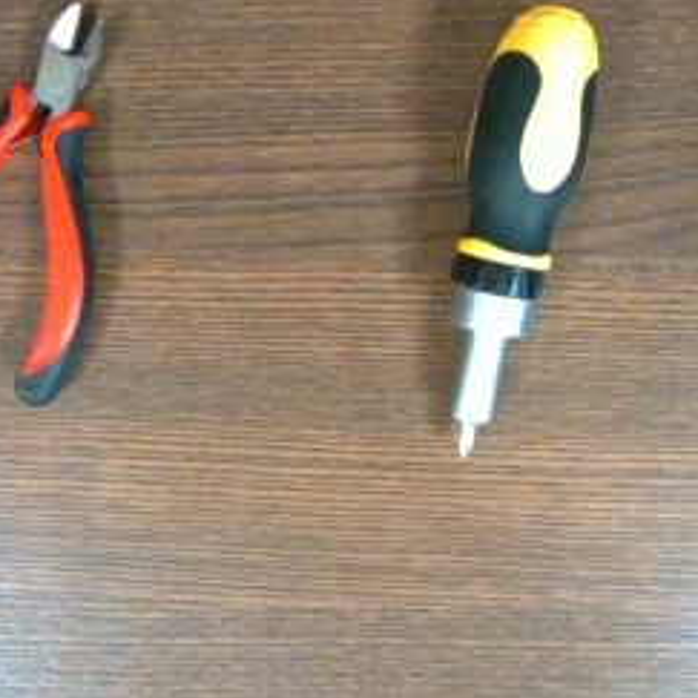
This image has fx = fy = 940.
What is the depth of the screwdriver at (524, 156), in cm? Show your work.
Actual span ≈ 11.3 cm
Edges: (457, 427), (562, 6)
Apparent span = √((562 − 457)² + (427 − 6)²) = 434 px
Depth = focal length × actual span / apparent span = 940 × 11.3 / 434 = 24.5 cm
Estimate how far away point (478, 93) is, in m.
0.26
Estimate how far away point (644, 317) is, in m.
0.26
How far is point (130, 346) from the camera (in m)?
0.27
